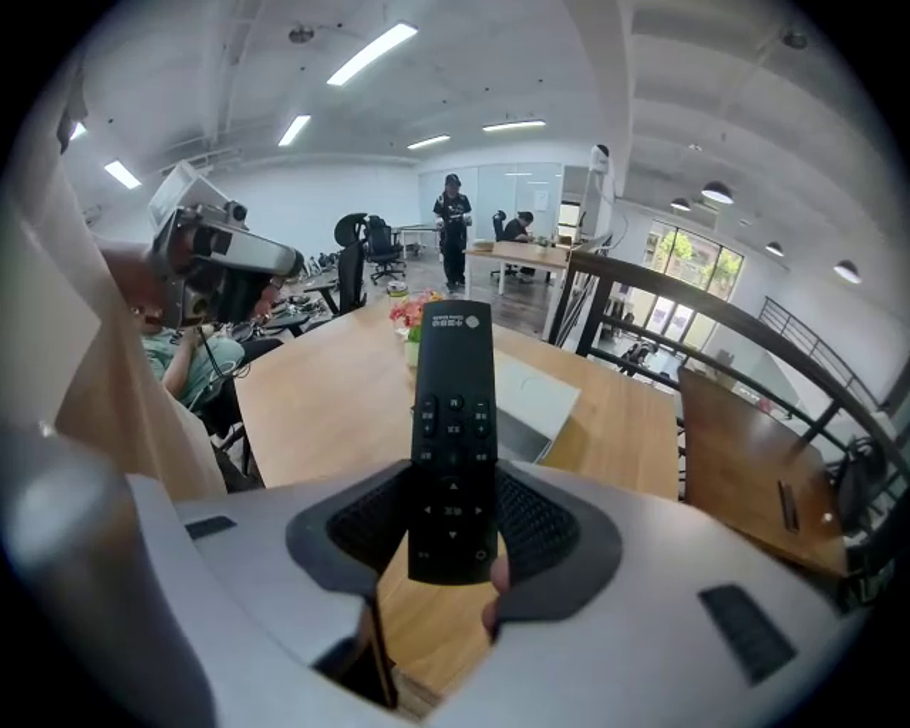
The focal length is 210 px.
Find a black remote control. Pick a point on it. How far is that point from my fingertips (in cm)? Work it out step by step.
Where the fingertips would meet: pixel (442, 460), depth: about 10.7 cm
Black remote control: pixel (452, 441), depth: about 10.1 cm
Ahead = object depth - fingertip depth = 10.1 - 10.7 = -0.6 cm
Right of the fingertips: about 0.6 cm
Down from the fingertips: about -1.3 cm
Straight-line distance = sqrt(ahead^2 + right^2 + down^2) = sqrt((-0.6)^2 + 0.6^2 + (-1.3)^2) = 1.6 cm
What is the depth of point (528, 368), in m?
0.470
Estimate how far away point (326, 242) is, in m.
4.290
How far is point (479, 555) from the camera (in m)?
0.083
